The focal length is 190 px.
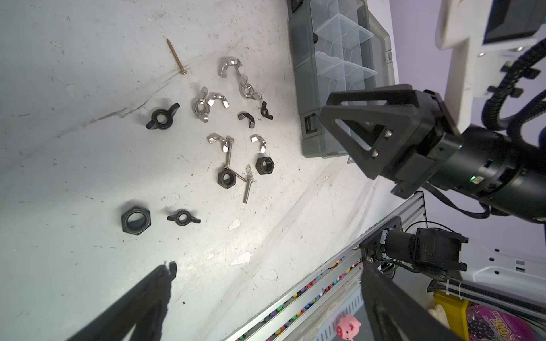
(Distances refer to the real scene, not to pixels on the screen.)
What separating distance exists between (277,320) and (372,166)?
0.258 m

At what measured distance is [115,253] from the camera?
185 mm

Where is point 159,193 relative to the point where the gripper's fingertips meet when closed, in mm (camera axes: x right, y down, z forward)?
(-117, -25, 115)

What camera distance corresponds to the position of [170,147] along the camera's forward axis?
0.218 meters

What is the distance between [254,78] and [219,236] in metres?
0.215

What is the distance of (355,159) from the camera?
195 mm

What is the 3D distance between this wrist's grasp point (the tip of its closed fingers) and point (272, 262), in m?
0.212

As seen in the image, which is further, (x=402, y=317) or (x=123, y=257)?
(x=123, y=257)

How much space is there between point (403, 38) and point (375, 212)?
1.739 feet

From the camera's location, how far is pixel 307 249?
1.090ft

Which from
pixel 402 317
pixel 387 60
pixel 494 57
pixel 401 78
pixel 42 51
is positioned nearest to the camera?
pixel 402 317

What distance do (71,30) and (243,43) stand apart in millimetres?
186

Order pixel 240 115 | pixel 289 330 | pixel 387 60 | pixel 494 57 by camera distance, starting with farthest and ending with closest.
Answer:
pixel 387 60 > pixel 289 330 > pixel 240 115 > pixel 494 57

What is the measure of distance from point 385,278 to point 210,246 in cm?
20.3

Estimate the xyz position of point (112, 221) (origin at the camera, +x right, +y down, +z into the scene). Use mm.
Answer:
(-150, 49, 185)

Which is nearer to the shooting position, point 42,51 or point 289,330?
point 42,51

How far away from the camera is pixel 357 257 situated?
424 millimetres

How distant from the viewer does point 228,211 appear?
0.253 meters

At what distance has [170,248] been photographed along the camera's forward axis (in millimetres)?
213

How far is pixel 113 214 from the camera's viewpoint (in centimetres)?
18.6

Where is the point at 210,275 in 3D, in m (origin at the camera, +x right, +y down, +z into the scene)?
(-0.071, 0.123, 0.236)

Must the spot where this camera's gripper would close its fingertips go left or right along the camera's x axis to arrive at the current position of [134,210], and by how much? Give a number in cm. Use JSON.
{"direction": "left", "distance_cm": 12.9}

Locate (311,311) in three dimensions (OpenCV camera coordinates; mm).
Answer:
(76, 235, 335)

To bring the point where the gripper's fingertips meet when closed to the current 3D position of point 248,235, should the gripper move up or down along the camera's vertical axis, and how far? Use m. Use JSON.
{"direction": "down", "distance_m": 0.038}

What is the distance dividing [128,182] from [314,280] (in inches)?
12.90

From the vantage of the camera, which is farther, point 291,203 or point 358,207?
point 358,207

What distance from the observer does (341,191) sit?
1.301ft
